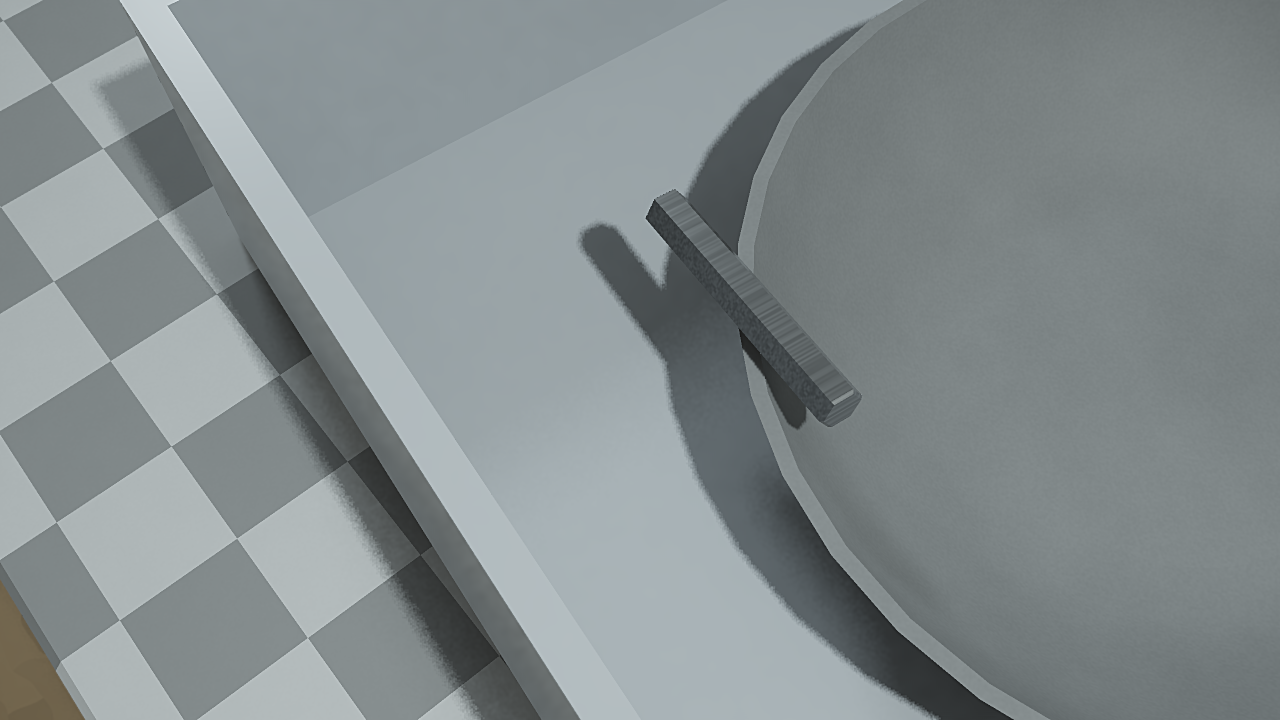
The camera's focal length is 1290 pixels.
I want to know how far point (397, 377) is from the camera.

19.2 cm.

What depth does the camera see point (1159, 719) at?

21.7 cm.

How far is point (915, 687) from me, looking through this camera?

24.1 cm.

Depth of point (131, 544) from the viewer?

25.9 cm.

Where along the depth axis is point (921, 507), counting from the camera?

24.6 cm.

At what distance from the camera does point (323, 566) appear?

25.7 cm.

